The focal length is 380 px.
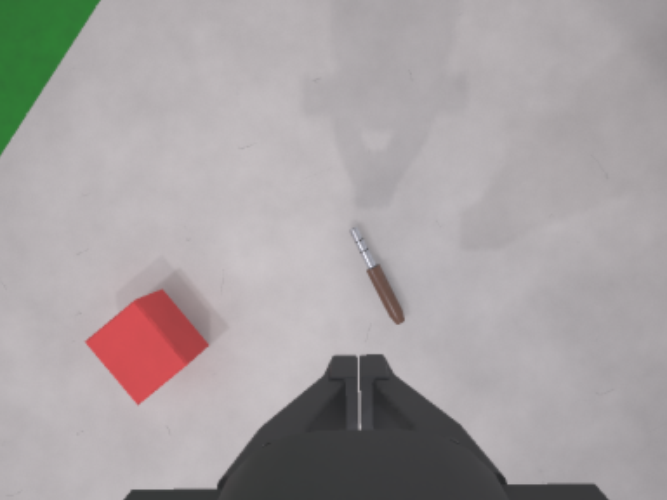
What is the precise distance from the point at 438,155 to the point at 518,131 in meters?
0.056

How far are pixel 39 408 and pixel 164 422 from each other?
9.0 centimetres

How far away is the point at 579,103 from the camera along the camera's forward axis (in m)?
0.240

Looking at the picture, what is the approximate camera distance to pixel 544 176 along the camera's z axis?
24.6cm

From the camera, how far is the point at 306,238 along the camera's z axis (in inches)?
10.30

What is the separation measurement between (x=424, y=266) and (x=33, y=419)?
296 millimetres

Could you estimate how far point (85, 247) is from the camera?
0.273 metres

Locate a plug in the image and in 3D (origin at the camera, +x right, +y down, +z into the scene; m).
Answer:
[379, 280], at (0.032, 0.019, 0.251)

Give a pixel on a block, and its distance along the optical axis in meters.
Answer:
(146, 344), 0.239 meters

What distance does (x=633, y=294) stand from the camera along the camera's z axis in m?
0.250

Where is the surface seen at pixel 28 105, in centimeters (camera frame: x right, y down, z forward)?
(-96.1, -46.5, 121.9)

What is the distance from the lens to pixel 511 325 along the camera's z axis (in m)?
0.258

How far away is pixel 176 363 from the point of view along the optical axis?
239 mm

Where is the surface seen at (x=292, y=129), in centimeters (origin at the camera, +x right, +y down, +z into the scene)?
(-2.7, -8.3, 25.5)

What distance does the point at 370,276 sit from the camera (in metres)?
0.253
